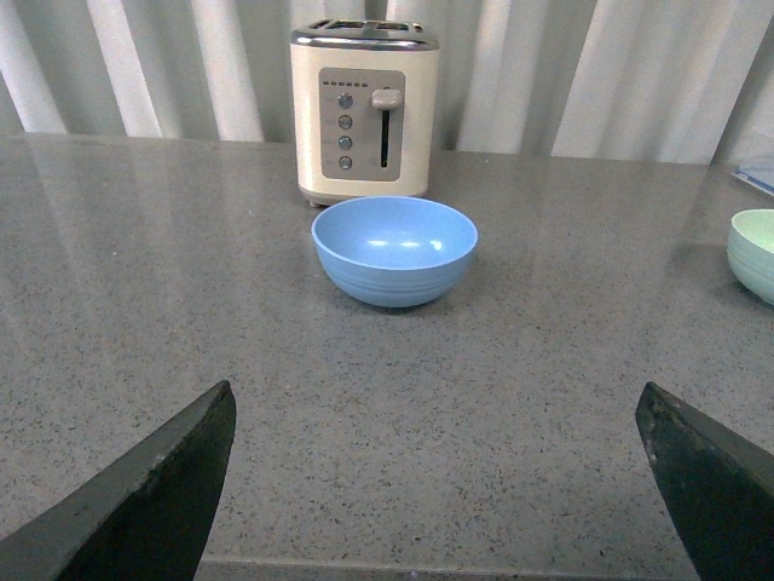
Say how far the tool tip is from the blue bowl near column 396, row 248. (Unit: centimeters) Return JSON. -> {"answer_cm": 35.9}
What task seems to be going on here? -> The gripper may be about to pick up a bowl, but the exact task isn't clear.
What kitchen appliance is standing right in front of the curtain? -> A cream-colored toaster.
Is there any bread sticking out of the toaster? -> No, none is visible.
